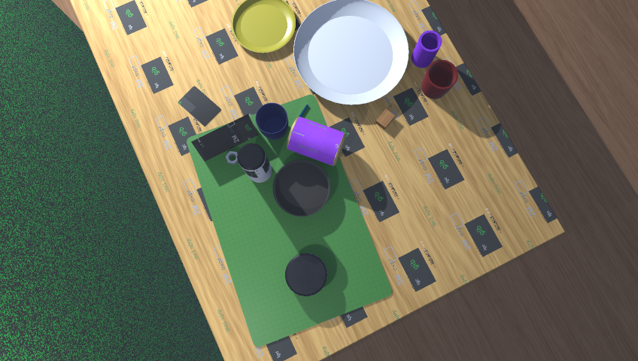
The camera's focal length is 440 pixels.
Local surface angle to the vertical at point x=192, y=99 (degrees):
90°
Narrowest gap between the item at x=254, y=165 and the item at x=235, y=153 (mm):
25 millimeters
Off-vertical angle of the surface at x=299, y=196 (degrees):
90°
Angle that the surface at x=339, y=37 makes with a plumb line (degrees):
90°
